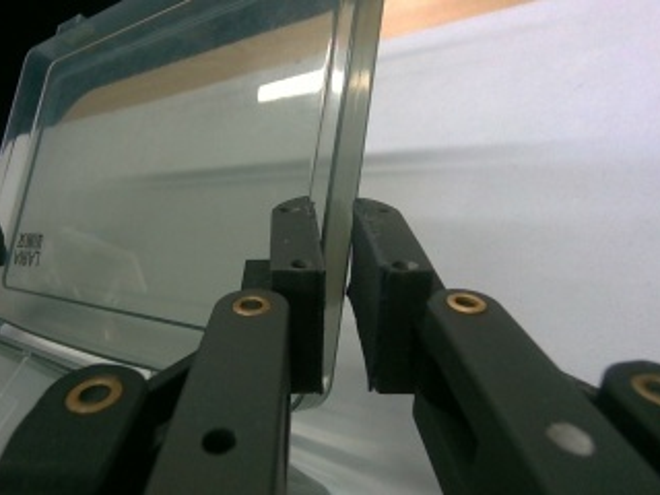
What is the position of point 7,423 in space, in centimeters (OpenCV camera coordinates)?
(-9.7, 5.3, 12.8)

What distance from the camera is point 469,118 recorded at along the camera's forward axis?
0.178m

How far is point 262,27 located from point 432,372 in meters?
0.135

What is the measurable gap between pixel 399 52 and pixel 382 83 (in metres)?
0.024

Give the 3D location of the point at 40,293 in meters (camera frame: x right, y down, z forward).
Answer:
(-0.134, 0.022, 0.198)

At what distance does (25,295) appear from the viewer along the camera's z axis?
8.03 inches

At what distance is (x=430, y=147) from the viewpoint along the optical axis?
0.581ft

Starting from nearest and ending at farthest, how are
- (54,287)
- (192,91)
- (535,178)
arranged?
(535,178) < (192,91) < (54,287)

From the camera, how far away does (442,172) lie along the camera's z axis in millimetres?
166

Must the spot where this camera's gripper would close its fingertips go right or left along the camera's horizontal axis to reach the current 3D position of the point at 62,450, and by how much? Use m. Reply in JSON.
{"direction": "left", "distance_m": 0.030}

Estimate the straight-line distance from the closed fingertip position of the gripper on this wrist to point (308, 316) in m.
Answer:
0.037

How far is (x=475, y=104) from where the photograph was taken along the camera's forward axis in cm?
18.1

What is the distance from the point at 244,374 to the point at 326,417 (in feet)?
0.264

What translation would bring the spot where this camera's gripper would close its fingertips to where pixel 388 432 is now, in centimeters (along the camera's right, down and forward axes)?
(1.4, 4.2, 0.6)

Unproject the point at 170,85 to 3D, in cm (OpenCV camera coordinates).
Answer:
(-6.6, -6.6, 18.0)

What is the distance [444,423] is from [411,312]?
18 mm

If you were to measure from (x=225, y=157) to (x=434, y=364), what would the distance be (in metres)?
0.110

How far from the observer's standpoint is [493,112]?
17.4 centimetres

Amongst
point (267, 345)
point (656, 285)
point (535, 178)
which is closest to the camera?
point (267, 345)

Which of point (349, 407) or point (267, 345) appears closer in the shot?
point (267, 345)

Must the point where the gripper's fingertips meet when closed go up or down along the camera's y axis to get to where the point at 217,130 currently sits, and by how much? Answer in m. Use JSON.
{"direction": "up", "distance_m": 0.049}

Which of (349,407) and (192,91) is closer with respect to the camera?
(349,407)

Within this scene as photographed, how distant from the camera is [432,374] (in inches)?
2.87

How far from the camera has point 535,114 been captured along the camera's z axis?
0.164 m

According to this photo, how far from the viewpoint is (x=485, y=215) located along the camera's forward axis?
0.482 feet

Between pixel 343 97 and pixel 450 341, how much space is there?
75 millimetres

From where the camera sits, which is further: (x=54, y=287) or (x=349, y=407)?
(x=54, y=287)
